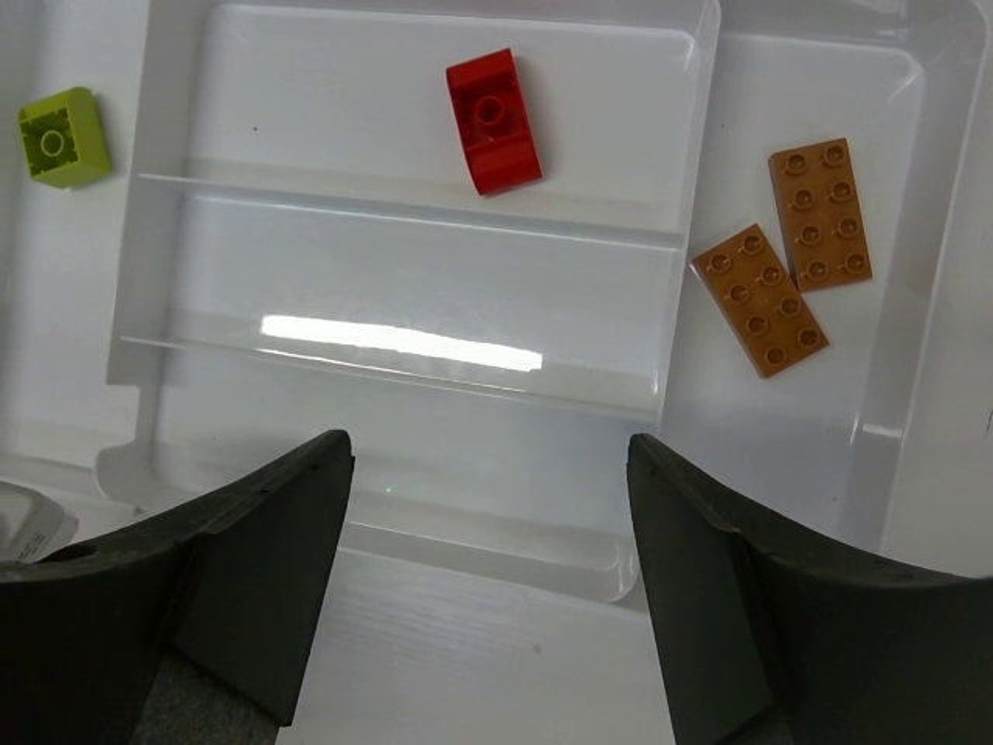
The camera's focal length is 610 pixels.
Q: Width of the orange studded plastic brick seen at x=742, y=272 please. Tell me briefly.
A: Around 3.2 cm, I'd say.
Q: Give an estimate of the overall length of the orange studded plastic brick seen at x=742, y=272. Tell me briefly.
A: 6.2 cm.
Q: Compute the depth of the yellow-green lego in camera coordinates. Tell me briefly.
A: Depth: 31.2 cm.
Q: Estimate the distance that separates the yellow-green lego seen at x=64, y=140 and the orange studded plastic brick seen at x=742, y=272. Tell me briefly.
A: Straight line: 34.6 cm.
